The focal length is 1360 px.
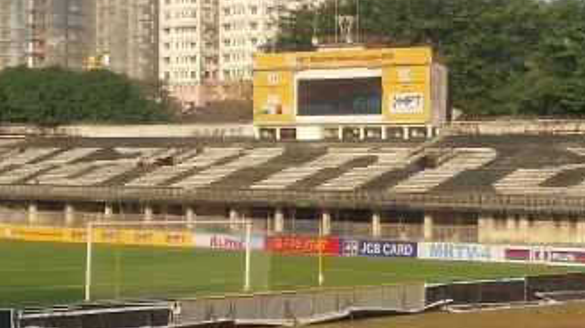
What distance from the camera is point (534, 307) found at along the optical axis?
45.4m

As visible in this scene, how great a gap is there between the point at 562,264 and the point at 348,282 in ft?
47.2

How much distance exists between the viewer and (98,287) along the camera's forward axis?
4931cm

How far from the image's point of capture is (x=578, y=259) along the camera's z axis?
66.2 metres

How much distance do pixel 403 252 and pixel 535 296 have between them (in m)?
27.0

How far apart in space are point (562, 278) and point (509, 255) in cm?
2121

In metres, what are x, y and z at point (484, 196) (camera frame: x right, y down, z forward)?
(11.27, 1.94, 79.44)

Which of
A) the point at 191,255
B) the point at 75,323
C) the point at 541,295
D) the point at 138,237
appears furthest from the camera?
the point at 138,237

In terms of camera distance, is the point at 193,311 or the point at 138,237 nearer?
the point at 193,311

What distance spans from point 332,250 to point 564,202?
13447 millimetres

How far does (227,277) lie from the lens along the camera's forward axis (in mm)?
52999

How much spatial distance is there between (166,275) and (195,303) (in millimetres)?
15764

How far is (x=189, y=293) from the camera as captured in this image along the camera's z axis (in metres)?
48.6

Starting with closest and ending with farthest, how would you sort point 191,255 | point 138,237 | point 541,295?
point 541,295
point 191,255
point 138,237

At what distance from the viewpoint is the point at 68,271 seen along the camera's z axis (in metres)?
61.3

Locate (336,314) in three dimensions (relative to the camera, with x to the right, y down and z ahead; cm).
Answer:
(133, 458, 4110)

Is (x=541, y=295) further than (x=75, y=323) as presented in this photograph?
Yes

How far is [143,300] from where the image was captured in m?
42.7

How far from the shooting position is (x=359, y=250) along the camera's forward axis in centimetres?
7579

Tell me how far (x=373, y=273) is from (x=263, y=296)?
2391 centimetres

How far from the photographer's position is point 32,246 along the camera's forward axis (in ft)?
262

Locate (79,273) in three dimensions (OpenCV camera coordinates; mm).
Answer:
(-9396, 4841, 60038)
